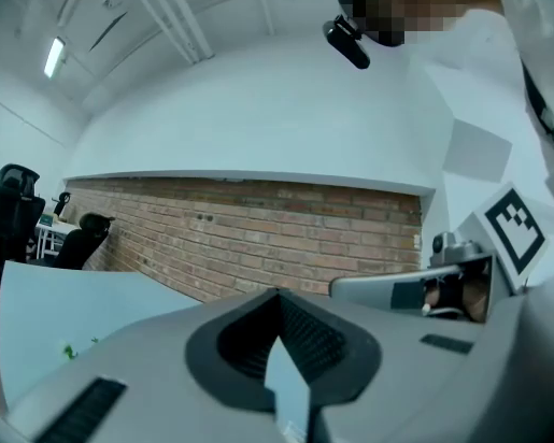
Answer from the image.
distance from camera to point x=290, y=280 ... 28 in
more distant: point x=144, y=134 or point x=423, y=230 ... point x=144, y=134
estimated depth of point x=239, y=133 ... 30 in
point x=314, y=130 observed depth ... 26 in
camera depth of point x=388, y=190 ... 25 in
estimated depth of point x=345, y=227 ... 27 in
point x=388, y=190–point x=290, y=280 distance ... 23 in
